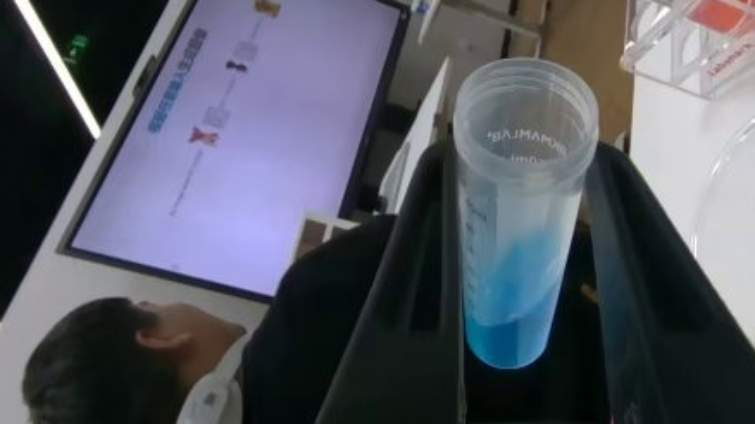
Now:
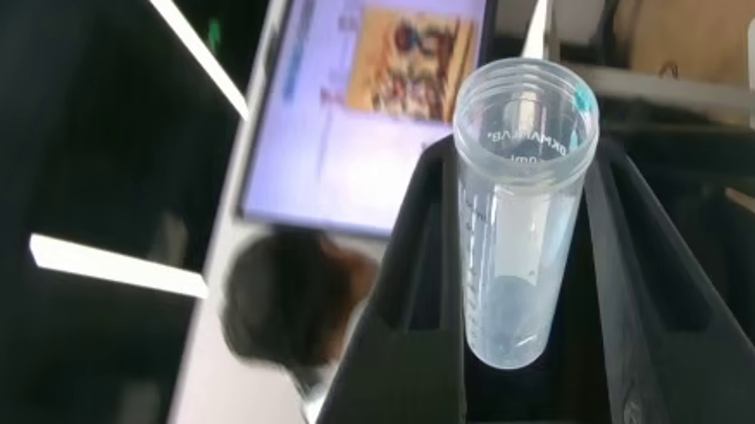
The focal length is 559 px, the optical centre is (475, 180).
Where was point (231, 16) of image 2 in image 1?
[103, 36]
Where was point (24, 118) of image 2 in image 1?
out of view
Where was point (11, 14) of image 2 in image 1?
out of view
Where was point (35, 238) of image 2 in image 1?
out of view
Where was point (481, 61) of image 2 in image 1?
[369, 127]
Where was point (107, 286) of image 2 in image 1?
out of view
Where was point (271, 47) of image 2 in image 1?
[145, 75]
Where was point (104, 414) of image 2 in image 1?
out of view
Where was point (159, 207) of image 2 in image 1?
out of view
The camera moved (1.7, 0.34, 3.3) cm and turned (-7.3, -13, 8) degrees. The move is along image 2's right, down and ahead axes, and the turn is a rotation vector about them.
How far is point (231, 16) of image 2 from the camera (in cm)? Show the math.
Match in image 1: (103, 36)
Lens distortion: small
Corrected for the turn = (103, 36) rotated by (7.3, 13, -8) degrees = (236, 20)
Shift in x = 236 - 231 = 5 px, too small to triangulate
Depth by eye ≈ 526.9 cm
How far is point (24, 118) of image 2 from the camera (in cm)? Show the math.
Match in image 1: out of view, so can't triangulate
Depth by eye ≈ 354.2 cm
